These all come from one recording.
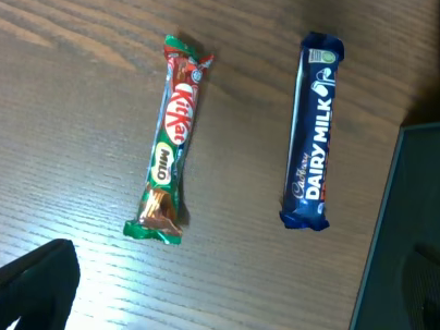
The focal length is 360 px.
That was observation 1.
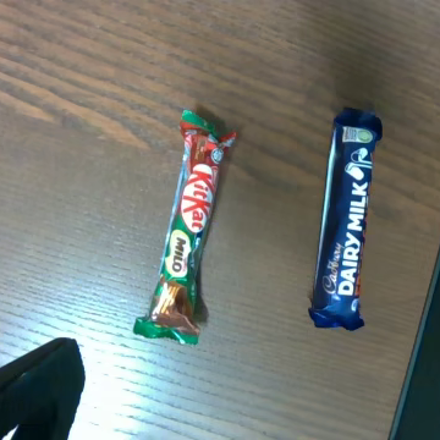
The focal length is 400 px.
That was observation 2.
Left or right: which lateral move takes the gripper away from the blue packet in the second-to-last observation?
left
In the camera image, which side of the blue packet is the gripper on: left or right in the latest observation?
left
